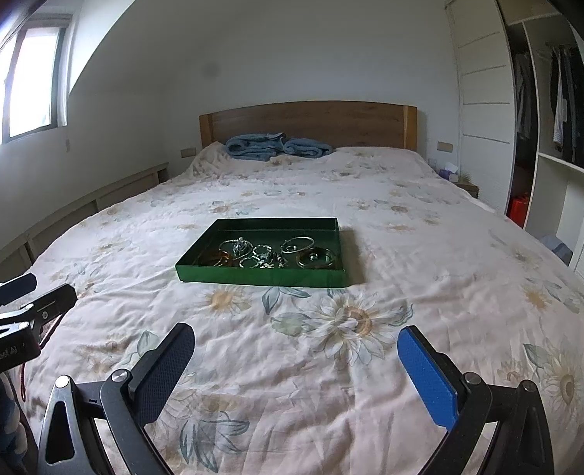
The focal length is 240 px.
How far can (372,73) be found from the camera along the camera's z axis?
1.601m

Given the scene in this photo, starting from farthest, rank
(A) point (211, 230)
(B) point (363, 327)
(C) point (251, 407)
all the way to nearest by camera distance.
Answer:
(A) point (211, 230)
(B) point (363, 327)
(C) point (251, 407)

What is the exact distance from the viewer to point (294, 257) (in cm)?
46.1

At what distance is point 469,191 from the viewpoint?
5.002 feet

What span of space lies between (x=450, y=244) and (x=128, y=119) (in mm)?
2254

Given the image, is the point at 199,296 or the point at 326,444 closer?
the point at 326,444

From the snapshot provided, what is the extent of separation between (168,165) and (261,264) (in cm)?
223.3

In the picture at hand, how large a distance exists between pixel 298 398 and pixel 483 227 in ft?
2.280

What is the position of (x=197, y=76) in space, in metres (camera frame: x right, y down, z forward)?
(-0.883, -1.525, 1.748)

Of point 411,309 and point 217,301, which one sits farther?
point 217,301

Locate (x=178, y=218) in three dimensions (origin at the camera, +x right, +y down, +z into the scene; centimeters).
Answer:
(-37.5, -6.7, 73.2)

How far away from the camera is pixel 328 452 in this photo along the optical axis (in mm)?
149

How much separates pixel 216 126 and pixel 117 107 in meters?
0.927

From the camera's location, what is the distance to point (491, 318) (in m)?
0.257

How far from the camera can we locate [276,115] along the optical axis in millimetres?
1800

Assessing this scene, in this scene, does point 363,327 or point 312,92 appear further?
point 312,92

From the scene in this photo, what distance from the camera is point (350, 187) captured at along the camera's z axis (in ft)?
3.090

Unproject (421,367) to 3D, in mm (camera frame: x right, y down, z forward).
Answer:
(53, 52, 77)

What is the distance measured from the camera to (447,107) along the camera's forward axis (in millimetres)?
1590

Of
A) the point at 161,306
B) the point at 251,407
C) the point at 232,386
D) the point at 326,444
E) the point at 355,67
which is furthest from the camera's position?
the point at 355,67

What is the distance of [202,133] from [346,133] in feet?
4.095

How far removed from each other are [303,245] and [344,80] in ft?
5.958

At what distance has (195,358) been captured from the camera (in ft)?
0.835
